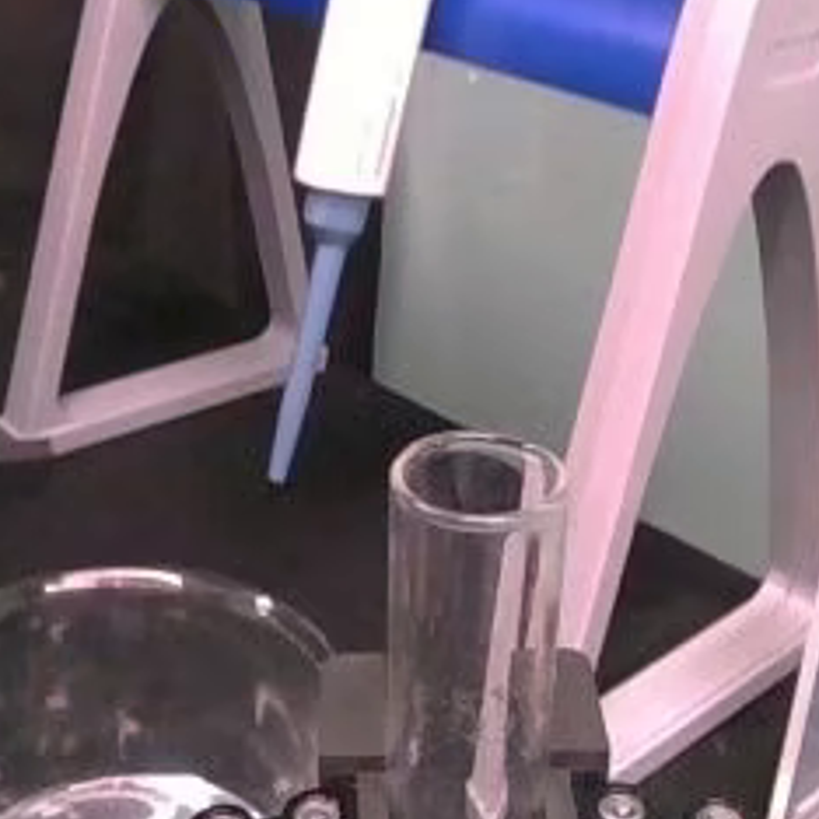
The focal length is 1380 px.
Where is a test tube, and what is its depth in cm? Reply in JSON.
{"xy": [474, 495], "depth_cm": 14.1}
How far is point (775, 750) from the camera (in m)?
0.443
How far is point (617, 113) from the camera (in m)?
0.899
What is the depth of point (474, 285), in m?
1.030
